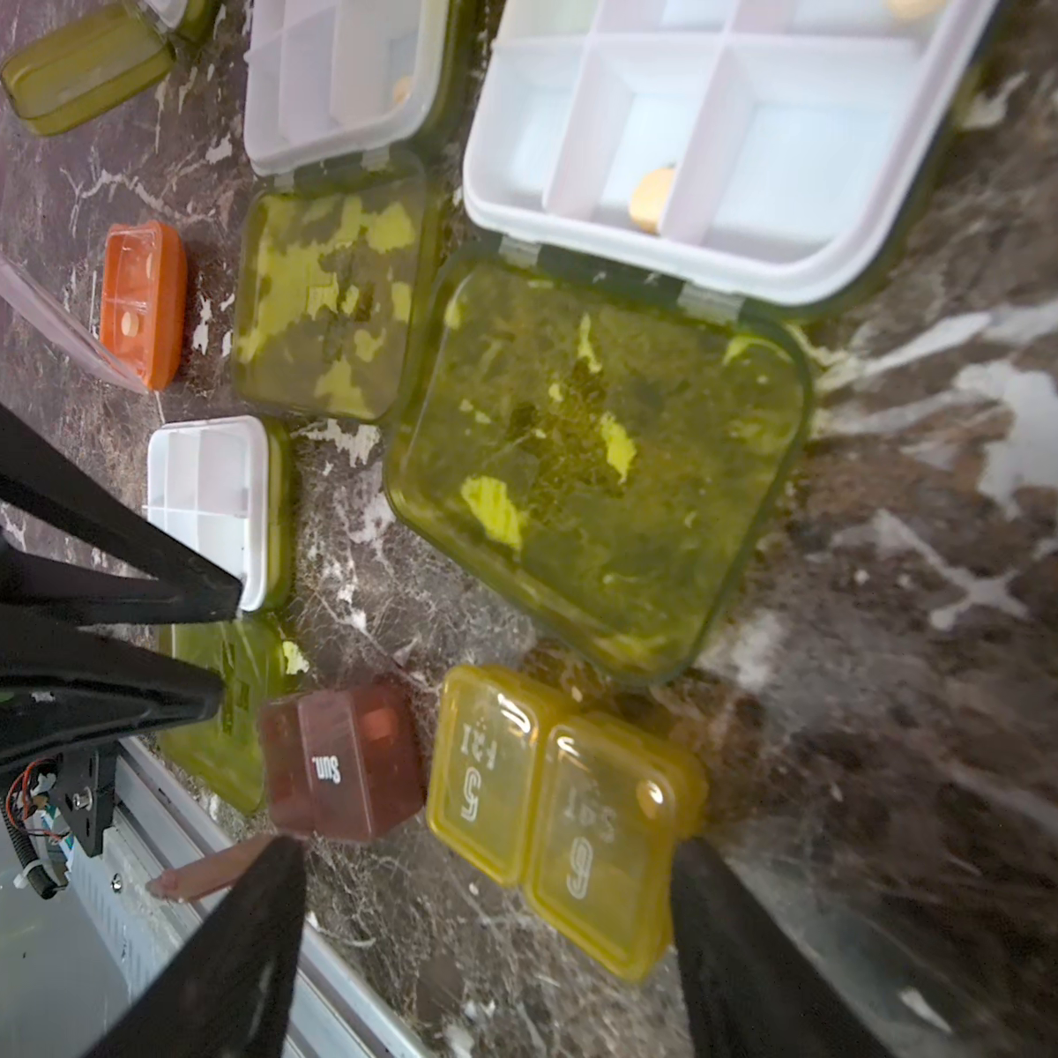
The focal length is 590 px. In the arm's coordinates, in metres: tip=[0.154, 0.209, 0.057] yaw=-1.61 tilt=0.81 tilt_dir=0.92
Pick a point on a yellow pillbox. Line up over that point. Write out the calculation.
Yellow pillbox: pixel (561, 812)
Spot straight below the gripper: (577, 805)
Offset right in the picture ≈ -0.003 m
Offset up in the picture ≈ -0.002 m
Picture right, in the arm's axes = (cos(yaw), sin(yaw)) = (cos(-1.61), sin(-1.61)) = (-0.039, -0.999)
Picture up, in the arm's axes = (-sin(yaw), cos(yaw)) = (0.999, -0.039)
Move = offset right * picture right + offset up * picture up = -0.003 * (-0.039, -0.999) + (-0.002) * (0.999, -0.039) = (-0.002, 0.003) m
New position = tip + move = (0.154, 0.209) + (-0.002, 0.003) = (0.152, 0.212) m
Distance to move = sqrt((-0.002)^2 + 0.003^2) = 0.004 m
Lined up before moving (within 0.02 m)? 0.004 < 0.02, so yes
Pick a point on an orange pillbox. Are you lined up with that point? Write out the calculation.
Orange pillbox: pixel (140, 302)
Spot straight below the gripper: (577, 805)
Offset right in the picture ≈ -0.235 m
Offset up in the picture ≈ 0.141 m
Picture right, in the arm's axes = (cos(yaw), sin(yaw)) = (cos(-1.61), sin(-1.61)) = (-0.039, -0.999)
Picture up, in the arm's axes = (-sin(yaw), cos(yaw)) = (0.999, -0.039)
Move = offset right * picture right + offset up * picture up = -0.235 * (-0.039, -0.999) + 0.141 * (0.999, -0.039) = (0.150, 0.229) m
New position = tip + move = (0.154, 0.209) + (0.150, 0.229) = (0.304, 0.438) m
Distance to move = sqrt(0.150^2 + 0.229^2) = 0.274 m
Lined up (within 0.02 m)? 0.274 >= 0.02, so no
